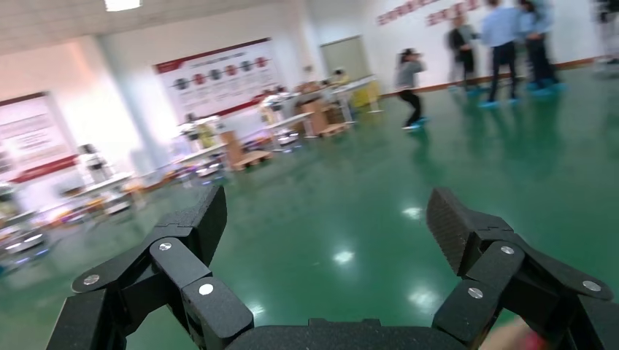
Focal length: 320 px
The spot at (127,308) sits 9.7 centimeters from the camera.
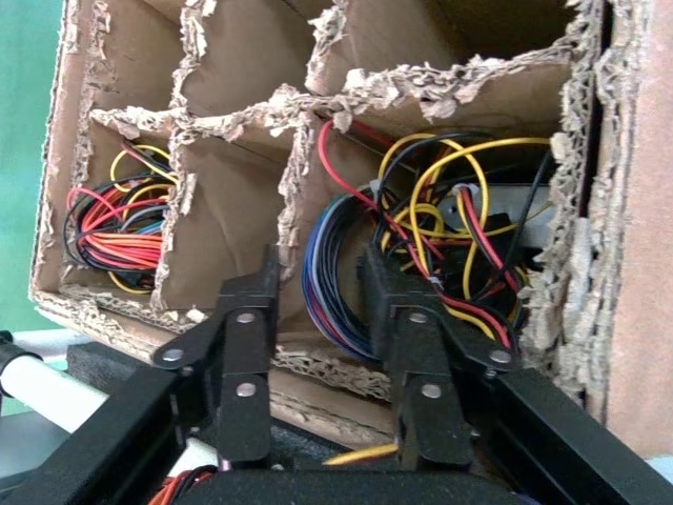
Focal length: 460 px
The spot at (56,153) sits 24.5 centimeters from the camera.
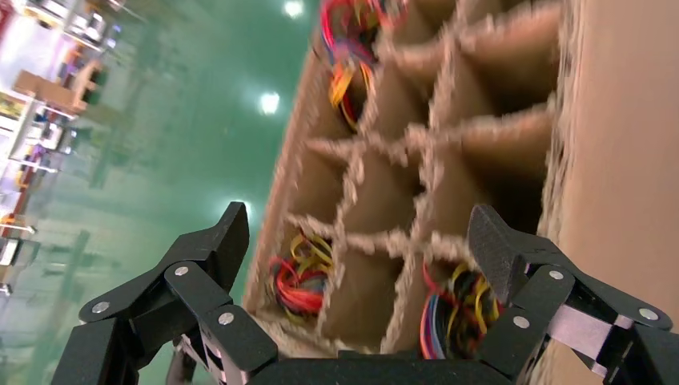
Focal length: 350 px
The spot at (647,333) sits 8.6 centimeters from the camera.
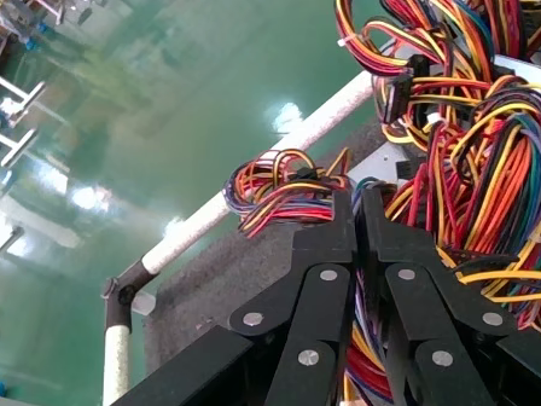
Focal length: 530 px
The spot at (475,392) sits 8.3 centimeters from the camera.
